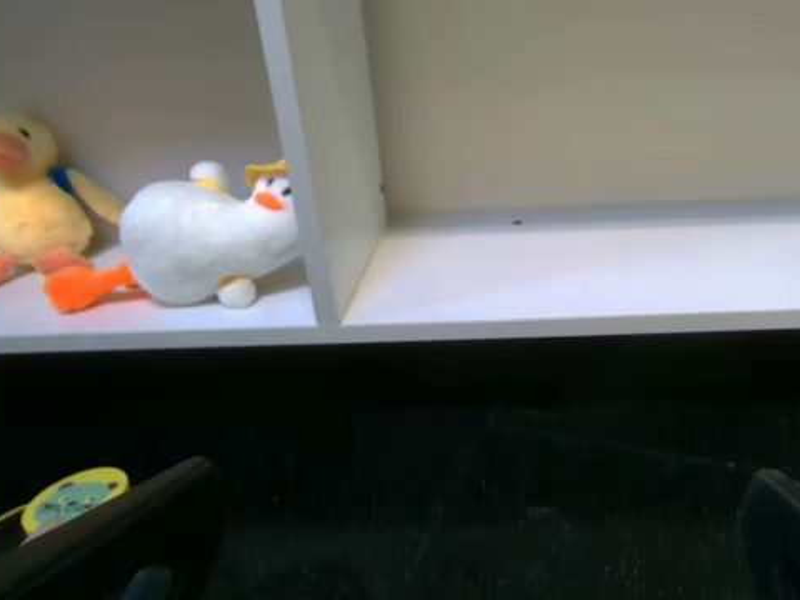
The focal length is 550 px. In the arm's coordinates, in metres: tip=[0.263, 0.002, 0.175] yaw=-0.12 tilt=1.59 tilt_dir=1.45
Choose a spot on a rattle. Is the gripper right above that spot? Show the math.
Rattle: pixel (67, 497)
Spot straight below the gripper: below the picture
Offset right in the picture ≈ -0.249 m
Offset up in the picture ≈ 0.143 m
Picture right, in the arm's axes = (cos(yaw), sin(yaw)) = (cos(-0.12), sin(-0.12)) = (0.993, -0.120)
Picture up, in the arm's axes = (-sin(yaw), cos(yaw)) = (0.120, 0.993)
Move = offset right · picture right + offset up · picture up = -0.249 · (0.993, -0.120) + 0.143 · (0.120, 0.993) = (-0.230, 0.172) m
New position = tip + move = (0.263, 0.002) + (-0.230, 0.172) = (0.033, 0.174) m
Length of the move = √((-0.230)² + 0.172²) = 0.287 m
Lined up (within 0.02 m)? 0.287 ≥ 0.02, so no
